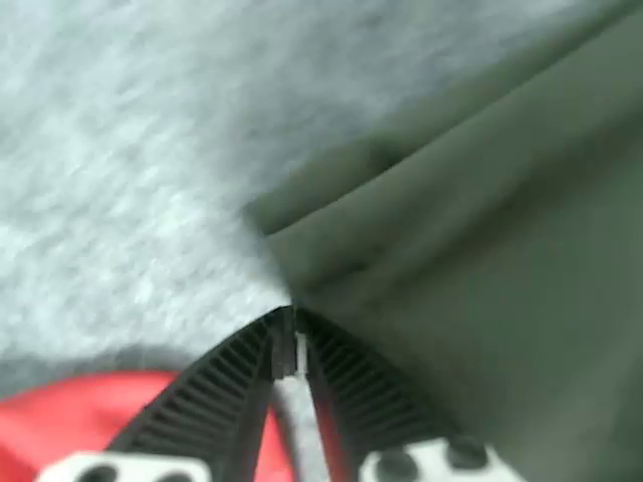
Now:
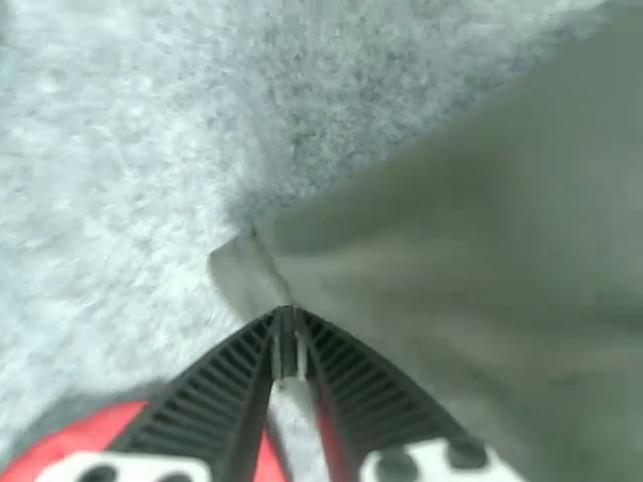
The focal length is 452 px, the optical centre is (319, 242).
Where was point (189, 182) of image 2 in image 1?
[203, 69]
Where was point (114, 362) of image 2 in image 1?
[78, 319]
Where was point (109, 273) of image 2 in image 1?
[77, 196]
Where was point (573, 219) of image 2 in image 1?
out of view
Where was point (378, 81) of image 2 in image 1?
out of view
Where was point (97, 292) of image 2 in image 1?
[60, 222]
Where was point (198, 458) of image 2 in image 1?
on the gripper
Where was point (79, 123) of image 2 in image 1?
out of view
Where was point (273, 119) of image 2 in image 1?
out of view
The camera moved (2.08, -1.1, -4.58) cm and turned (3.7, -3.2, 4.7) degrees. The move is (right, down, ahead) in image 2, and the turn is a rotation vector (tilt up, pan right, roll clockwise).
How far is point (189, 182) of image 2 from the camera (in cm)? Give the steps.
In image 1: (203, 69)
Lens distortion: small
With the camera's turn undone = (203, 69) rotated by (-3.7, 3.2, -4.7) degrees = (220, 112)
Parallax in y = 112 - 182 = -70 px
Pixels from centre = 112 - 242 = -130 px
Depth = (focal length × move down - pixels from centre × move ahead) / parallax = (452 × (-1.1) - (-130) × (-4.58)) / (-70) = (-497.2 - 595.4) / (-70) = -1092.6 / (-70) = 15.6 cm
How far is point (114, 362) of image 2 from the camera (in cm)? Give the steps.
In image 1: (78, 319)
Lens distortion: small
With the camera's turn undone = (78, 319) rotated by (-3.7, 3.2, -4.7) degrees = (114, 365)
Parallax in y = 365 - 362 = 3 px, too small to triangulate
Depth ≈ 18.8 cm
